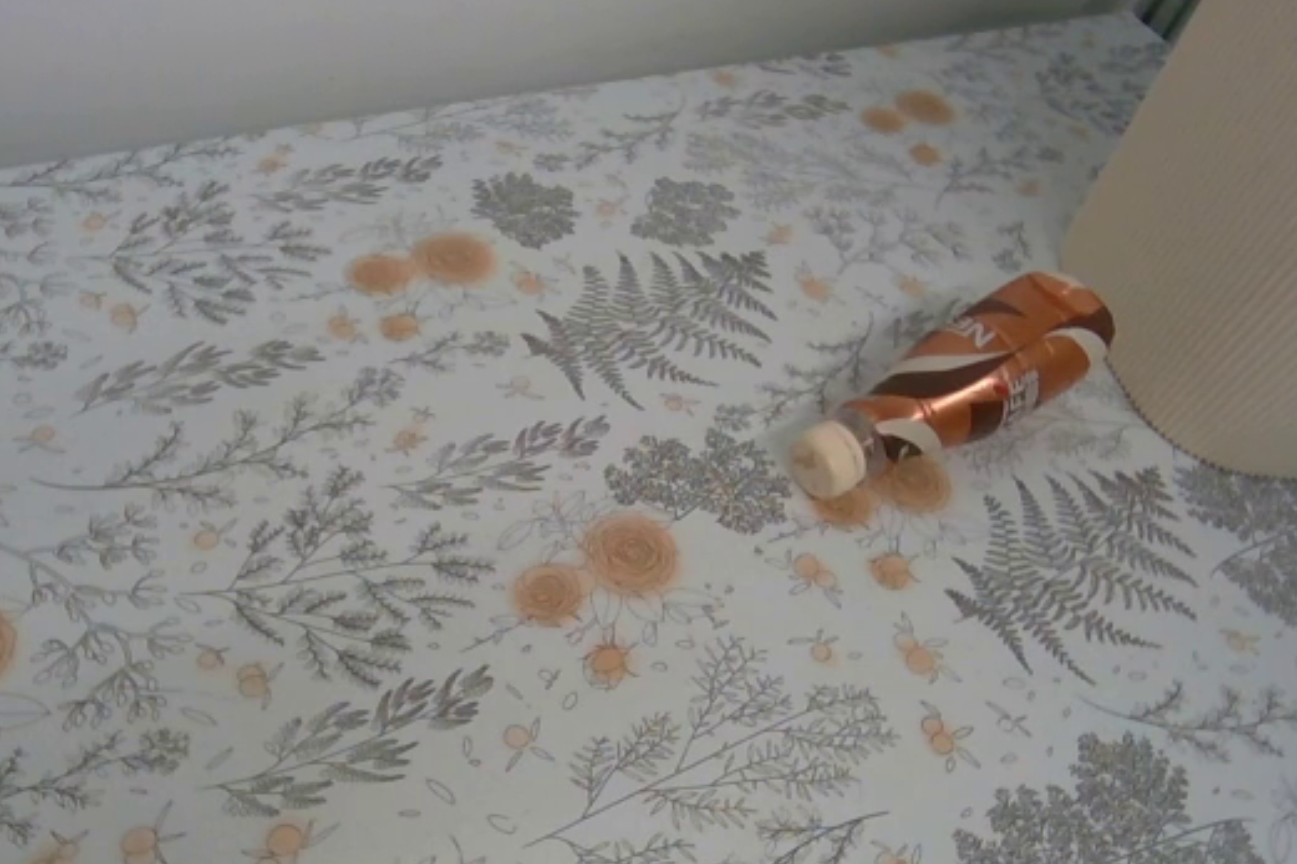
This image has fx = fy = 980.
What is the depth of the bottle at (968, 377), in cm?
46.6
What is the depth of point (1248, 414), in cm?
46.6
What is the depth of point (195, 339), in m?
0.452
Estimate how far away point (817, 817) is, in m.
0.366
